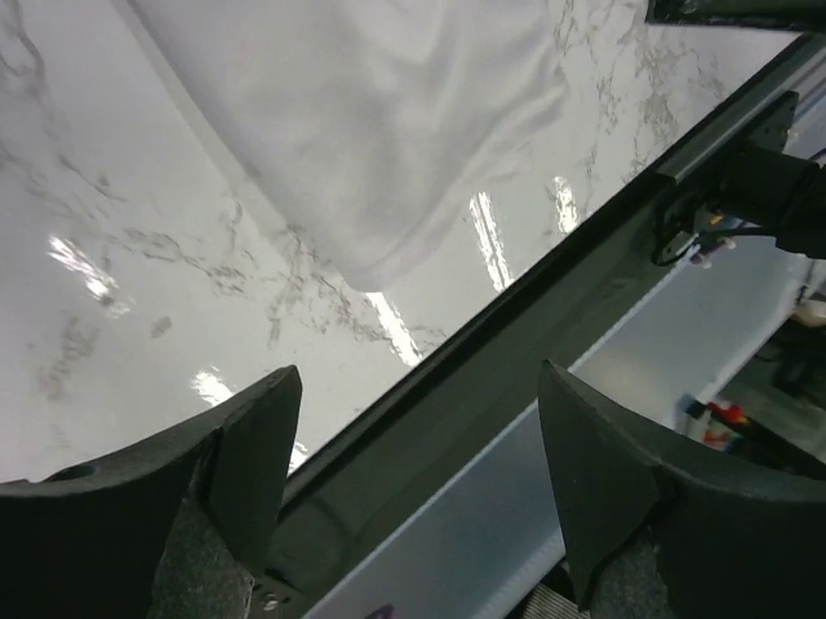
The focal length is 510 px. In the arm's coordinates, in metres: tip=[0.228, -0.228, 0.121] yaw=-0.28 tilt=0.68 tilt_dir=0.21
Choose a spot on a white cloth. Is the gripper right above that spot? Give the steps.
White cloth: pixel (371, 112)
Going straight down, the gripper lands at: (268, 240)
Gap right in the picture: about 0.056 m
Gap up in the picture: about 0.048 m
Picture right, in the arm's axes = (cos(yaw), sin(yaw)) = (cos(-0.28), sin(-0.28)) = (0.961, -0.276)
Picture up, in the arm's axes = (-sin(yaw), cos(yaw)) = (0.276, 0.961)
Move = gap right * picture right + gap up * picture up = 0.056 * (0.961, -0.276) + 0.048 * (0.276, 0.961) = (0.067, 0.031) m
New position = tip + move = (0.228, -0.228) + (0.067, 0.031) = (0.295, -0.197) m
Distance to move = sqrt(0.067^2 + 0.031^2) = 0.074 m
Lined up (within 0.02 m)? 0.074 >= 0.02, so no
